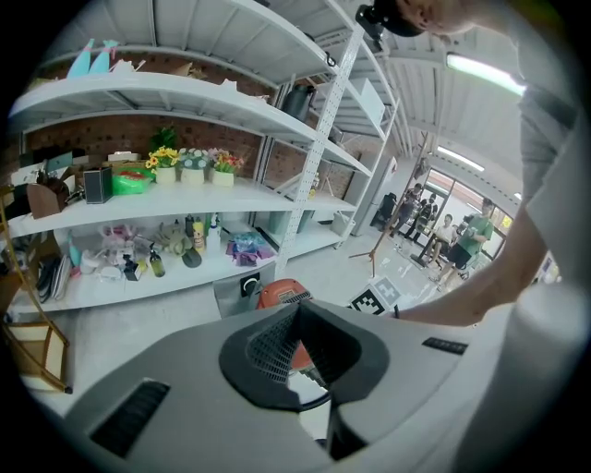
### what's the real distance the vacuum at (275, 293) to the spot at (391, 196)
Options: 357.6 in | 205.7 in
205.7 in

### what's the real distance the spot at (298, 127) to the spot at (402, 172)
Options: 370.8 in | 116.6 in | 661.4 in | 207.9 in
207.9 in

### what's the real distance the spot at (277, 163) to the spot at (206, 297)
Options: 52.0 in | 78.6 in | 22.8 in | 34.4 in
52.0 in

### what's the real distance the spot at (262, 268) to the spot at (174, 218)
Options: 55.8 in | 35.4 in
35.4 in

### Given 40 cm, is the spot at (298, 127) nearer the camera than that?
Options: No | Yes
No

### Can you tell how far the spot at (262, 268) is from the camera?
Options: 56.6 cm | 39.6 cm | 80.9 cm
56.6 cm

